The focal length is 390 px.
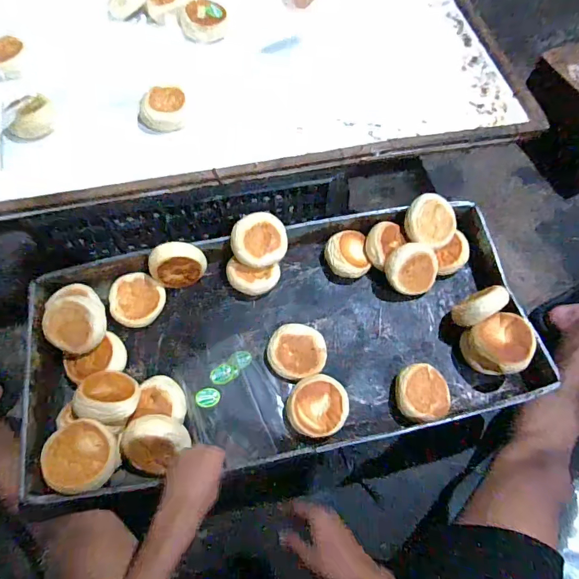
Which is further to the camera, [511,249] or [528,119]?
[511,249]

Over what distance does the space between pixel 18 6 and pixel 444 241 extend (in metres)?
1.061

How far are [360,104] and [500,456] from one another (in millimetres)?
688

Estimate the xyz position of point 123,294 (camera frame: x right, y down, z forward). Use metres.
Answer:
(-0.301, 0.009, 0.713)

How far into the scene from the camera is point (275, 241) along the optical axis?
70.0cm

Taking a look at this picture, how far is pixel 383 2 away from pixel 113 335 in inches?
36.93

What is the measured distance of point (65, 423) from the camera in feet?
1.937

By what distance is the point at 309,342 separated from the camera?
0.666 metres

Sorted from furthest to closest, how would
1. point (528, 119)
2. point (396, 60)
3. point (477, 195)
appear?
point (477, 195)
point (396, 60)
point (528, 119)

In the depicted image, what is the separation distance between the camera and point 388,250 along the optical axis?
73.0 centimetres

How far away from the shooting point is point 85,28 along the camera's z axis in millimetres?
838

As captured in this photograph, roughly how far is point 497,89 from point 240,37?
537mm

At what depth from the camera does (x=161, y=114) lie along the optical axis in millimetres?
714

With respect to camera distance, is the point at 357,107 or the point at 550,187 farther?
the point at 550,187

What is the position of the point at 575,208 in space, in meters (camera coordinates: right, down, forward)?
(0.748, -0.213, 1.032)

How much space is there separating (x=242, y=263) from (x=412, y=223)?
31.7cm

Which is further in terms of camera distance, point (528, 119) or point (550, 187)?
point (550, 187)

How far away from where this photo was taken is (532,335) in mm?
634

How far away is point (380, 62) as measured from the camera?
0.840 m

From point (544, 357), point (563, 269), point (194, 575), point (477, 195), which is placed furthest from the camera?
point (477, 195)

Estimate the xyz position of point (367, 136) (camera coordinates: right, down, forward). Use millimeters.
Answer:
(141, -278, 714)

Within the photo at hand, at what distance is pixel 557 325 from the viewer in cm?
82.9

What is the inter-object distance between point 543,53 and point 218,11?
82.4 centimetres
